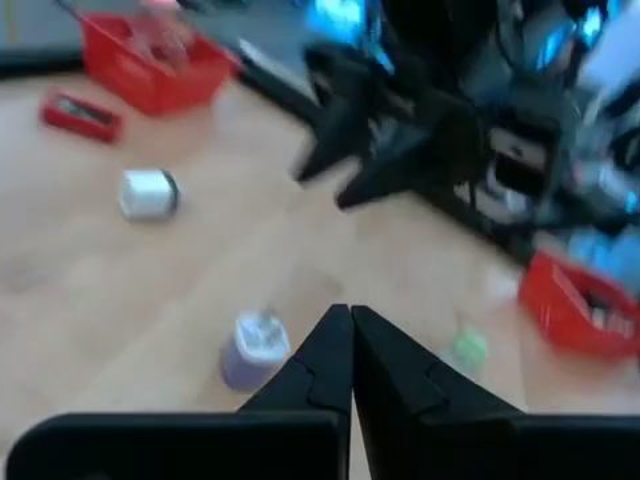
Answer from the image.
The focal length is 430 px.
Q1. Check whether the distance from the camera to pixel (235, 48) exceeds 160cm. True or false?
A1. false

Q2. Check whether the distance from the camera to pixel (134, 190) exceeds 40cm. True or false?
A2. false

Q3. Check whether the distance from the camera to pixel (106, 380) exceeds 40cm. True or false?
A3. false

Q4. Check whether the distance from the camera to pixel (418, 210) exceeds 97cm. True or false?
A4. false

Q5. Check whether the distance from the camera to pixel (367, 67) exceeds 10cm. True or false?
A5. true

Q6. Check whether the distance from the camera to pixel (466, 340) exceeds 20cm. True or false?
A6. true

